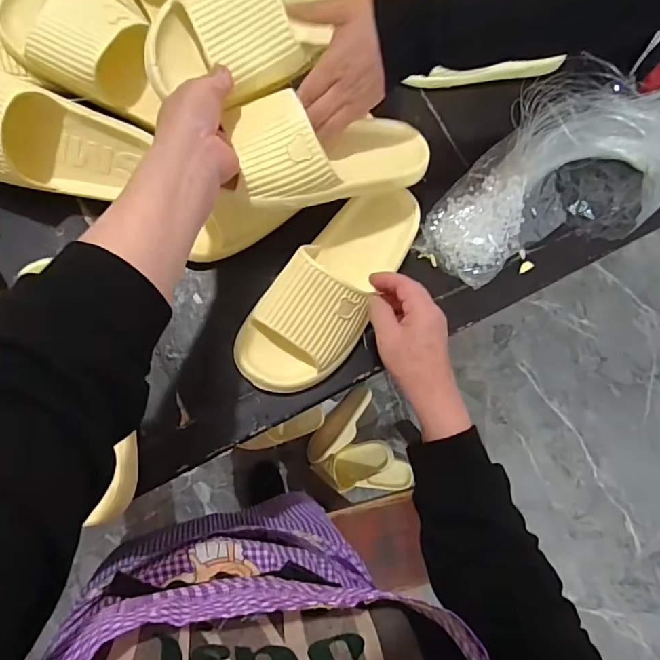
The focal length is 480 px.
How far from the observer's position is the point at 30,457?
20.9cm

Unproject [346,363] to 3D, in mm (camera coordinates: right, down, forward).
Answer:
(17, 37, 522)

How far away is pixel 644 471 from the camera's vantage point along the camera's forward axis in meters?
1.531

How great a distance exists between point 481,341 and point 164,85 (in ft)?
4.342

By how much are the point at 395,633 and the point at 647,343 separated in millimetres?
1666

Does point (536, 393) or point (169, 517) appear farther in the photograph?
point (536, 393)

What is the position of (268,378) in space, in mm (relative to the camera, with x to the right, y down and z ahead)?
(-65, 50, 495)

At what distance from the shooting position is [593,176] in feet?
1.997

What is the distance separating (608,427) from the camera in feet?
5.034

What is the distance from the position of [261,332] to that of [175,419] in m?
0.128

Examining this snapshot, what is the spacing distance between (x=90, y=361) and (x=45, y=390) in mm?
29

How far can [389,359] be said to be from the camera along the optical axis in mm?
420

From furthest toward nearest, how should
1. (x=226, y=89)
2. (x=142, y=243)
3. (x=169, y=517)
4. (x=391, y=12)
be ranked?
(x=169, y=517) → (x=391, y=12) → (x=226, y=89) → (x=142, y=243)

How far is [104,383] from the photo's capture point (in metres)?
0.253

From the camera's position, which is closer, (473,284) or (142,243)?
(142,243)

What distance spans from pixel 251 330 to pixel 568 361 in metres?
1.354

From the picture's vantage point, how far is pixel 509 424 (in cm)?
148.4

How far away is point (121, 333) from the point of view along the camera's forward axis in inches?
10.29

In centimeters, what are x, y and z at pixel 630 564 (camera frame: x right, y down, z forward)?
(90.7, 71.2, 149.8)

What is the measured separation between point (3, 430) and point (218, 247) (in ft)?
1.099

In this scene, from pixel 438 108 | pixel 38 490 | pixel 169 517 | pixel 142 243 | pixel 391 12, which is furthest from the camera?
pixel 169 517

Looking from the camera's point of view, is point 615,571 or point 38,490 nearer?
point 38,490

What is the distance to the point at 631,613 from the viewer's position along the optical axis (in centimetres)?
147.2
